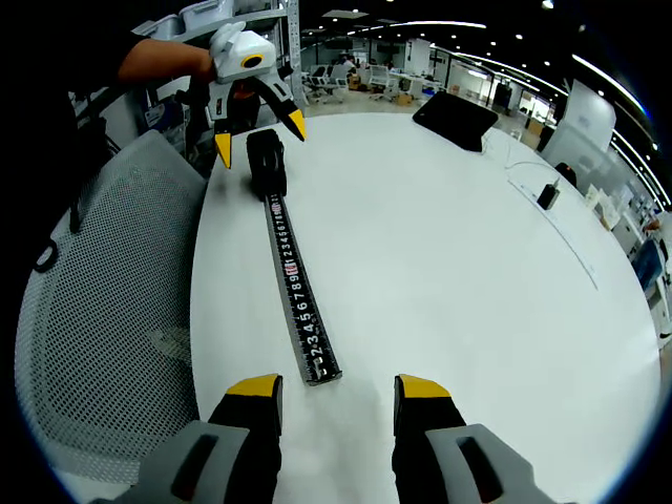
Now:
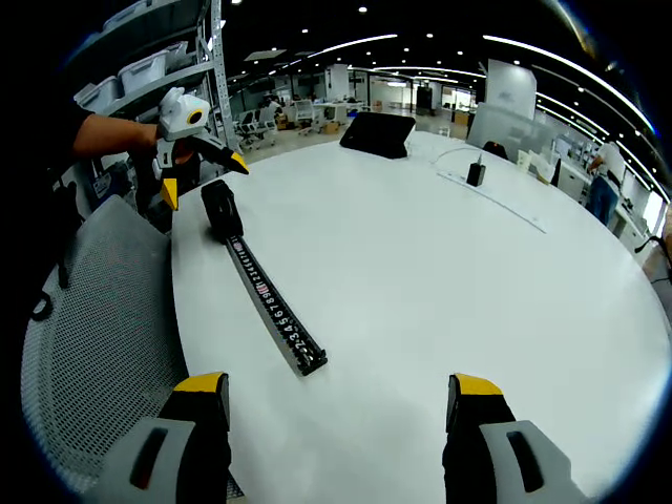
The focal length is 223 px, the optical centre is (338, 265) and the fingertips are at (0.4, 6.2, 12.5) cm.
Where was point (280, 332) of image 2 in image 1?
[299, 330]
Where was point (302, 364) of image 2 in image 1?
[313, 377]
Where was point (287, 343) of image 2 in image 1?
[302, 346]
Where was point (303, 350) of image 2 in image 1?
[319, 360]
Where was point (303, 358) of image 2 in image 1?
[316, 370]
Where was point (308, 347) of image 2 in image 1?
[325, 358]
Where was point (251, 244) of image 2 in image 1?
[290, 209]
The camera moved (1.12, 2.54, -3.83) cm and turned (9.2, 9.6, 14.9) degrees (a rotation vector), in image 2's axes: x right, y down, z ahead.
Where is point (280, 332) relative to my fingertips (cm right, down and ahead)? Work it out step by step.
Match in image 1: (299, 330)
Lens distortion: small
Corrected for the turn = (299, 330) rotated by (-9.2, -9.6, -14.9) degrees = (281, 388)
Disparity in y = 388 - 332 = 56 px
Pixels from centre = 388 - 265 = 123 px
Depth = (focal length × move down - pixels from centre × move ahead) / disparity = (223 × 2.54 - 123 × (-3.83)) / 56 = (566.42 - (-471.09)) / 56 = 1037.51 / 56 = 18.5 cm
Right of the camera ≈ -5.1 cm
Down from the camera ≈ 5.9 cm
From the fingertips = (right, down, depth) - fingertips = (-5.1, 5.9, 18.5) - (0.4, 6.2, 12.5) = (-5.5, -0.3, 6.0) cm
Between the fingers? no
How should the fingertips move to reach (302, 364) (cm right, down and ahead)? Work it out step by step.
Match in image 1: (313, 377)
Lens distortion: small
Corrected for the turn = (313, 377) rotated by (-9.2, -9.6, -14.9) degrees = (309, 438)
Disparity in y = 438 - 364 = 74 px
Pixels from centre = 438 - 265 = 173 px
Depth = (focal length × move down - pixels from centre × move ahead) / disparity = (223 × 2.54 - 173 × (-3.83)) / 74 = (566.42 - (-662.59)) / 74 = 1229.01 / 74 = 16.6 cm
Right of the camera ≈ -2.9 cm
Down from the camera ≈ 8.0 cm
From the fingertips = (right, down, depth) - fingertips = (-2.9, 8.0, 16.6) - (0.4, 6.2, 12.5) = (-3.3, 1.8, 4.1) cm
Between the fingers? no
